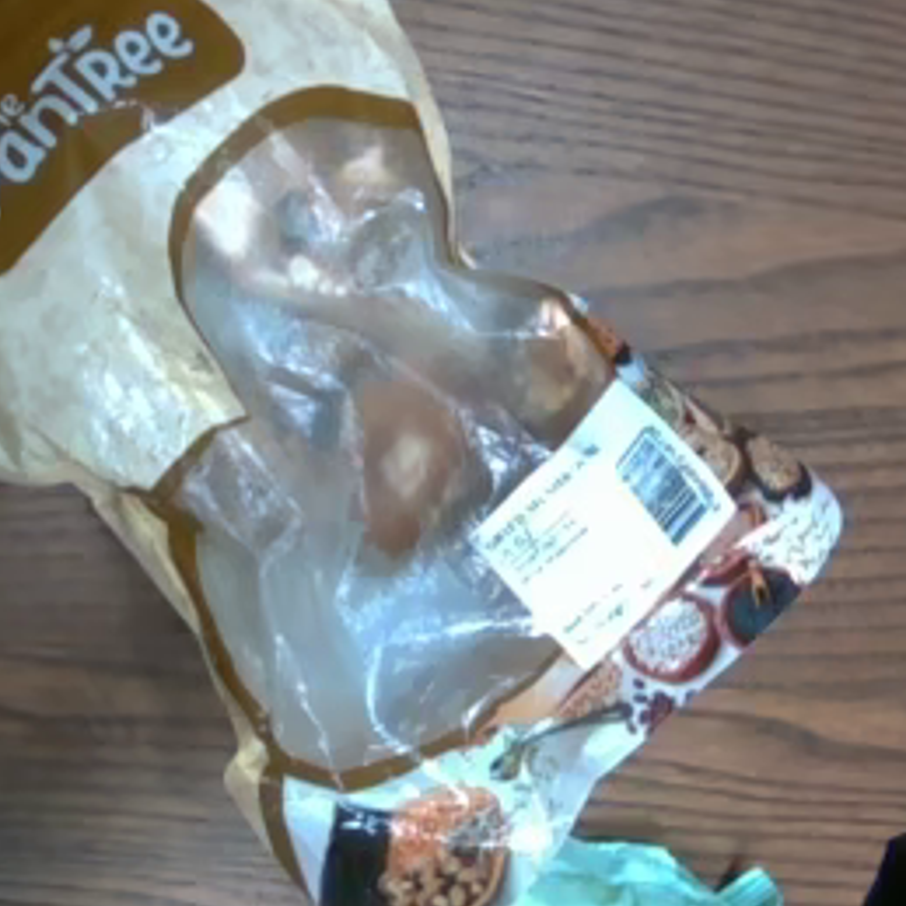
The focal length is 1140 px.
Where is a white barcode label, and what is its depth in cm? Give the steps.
Position in the image: (624, 508)
Endpoints: (525, 604), (683, 446)
Span in pixels = √((683 − 525)² + (604 − 446)²) = 223 px
Physical span ≈ 4.7 cm
Distance = focal length × physical span ÷ span in pixels = 1140 × 4.7 ÷ 223 = 24.0 cm
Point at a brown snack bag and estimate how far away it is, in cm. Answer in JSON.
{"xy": [71, 253], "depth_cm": 19.9}
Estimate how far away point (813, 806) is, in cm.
28.8
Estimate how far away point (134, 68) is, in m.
0.20
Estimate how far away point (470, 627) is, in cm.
23.0
